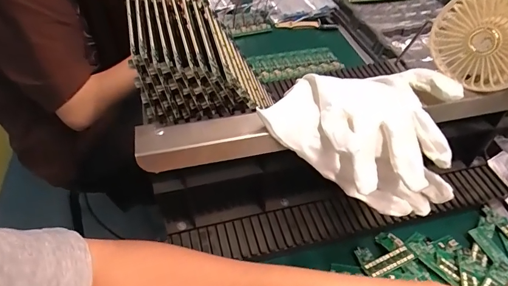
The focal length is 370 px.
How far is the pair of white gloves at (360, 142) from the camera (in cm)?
33.2
